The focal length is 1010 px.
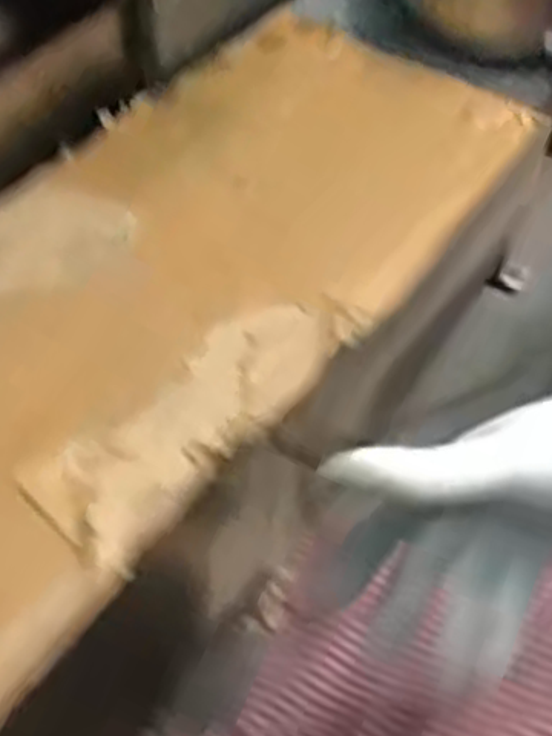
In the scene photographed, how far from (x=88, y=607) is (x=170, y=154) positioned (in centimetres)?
26.4

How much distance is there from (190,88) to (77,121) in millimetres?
76

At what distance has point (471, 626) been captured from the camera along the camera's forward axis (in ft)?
1.459

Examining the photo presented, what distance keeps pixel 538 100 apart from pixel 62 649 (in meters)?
0.452

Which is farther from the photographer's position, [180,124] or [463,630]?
[180,124]

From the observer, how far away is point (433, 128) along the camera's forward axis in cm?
59.2

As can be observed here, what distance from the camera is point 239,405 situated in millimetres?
471

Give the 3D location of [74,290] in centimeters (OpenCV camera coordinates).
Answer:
(-10.2, -4.1, 52.6)

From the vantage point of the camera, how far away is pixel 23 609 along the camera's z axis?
0.424 meters

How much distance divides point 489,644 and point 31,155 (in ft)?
1.179

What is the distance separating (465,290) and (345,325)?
105.7 cm

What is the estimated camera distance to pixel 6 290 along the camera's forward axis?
52.3cm

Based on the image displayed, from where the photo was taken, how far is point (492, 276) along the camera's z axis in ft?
5.200

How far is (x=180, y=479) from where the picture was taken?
452mm

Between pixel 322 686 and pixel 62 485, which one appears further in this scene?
pixel 322 686

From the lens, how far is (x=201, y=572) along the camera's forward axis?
1.147 metres

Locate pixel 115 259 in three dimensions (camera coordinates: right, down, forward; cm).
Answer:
(-8.3, -5.8, 53.5)

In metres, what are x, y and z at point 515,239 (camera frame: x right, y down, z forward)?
(0.384, -0.204, 1.579)

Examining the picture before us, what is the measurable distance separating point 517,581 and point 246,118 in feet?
1.043

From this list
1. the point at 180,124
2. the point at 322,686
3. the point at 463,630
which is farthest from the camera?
the point at 180,124

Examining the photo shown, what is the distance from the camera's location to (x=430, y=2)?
2.030ft

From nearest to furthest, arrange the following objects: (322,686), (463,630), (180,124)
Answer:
1. (463,630)
2. (322,686)
3. (180,124)
